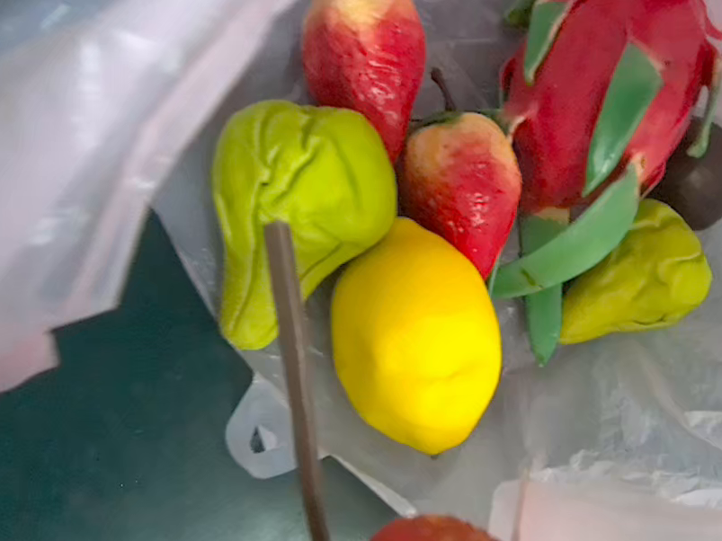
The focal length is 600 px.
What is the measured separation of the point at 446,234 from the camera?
0.246 m

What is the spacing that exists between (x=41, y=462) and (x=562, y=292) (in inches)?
8.56

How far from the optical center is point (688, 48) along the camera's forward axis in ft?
0.789

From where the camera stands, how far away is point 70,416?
223mm

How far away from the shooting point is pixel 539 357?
287mm

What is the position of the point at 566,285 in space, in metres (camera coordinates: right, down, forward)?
(0.100, 0.007, 0.281)

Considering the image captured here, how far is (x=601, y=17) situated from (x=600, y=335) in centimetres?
13.5

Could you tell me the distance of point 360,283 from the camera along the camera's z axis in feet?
0.748

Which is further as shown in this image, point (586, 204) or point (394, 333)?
point (586, 204)

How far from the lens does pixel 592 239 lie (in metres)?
0.255

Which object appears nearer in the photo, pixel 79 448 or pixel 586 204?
pixel 79 448

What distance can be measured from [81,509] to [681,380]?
255mm

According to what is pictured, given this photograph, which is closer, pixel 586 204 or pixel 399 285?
pixel 399 285

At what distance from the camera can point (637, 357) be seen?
0.943 ft

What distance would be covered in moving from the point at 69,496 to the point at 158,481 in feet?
0.091

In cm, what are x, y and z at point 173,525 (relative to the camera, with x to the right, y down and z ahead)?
(-6.7, 8.8, 23.2)

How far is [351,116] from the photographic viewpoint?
0.727 feet

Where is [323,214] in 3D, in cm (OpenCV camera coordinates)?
(-1.1, -1.8, 21.1)

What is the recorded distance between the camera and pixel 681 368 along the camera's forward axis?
27.8 centimetres

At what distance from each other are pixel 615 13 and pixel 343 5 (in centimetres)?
11.2

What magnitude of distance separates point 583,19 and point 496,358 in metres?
0.138
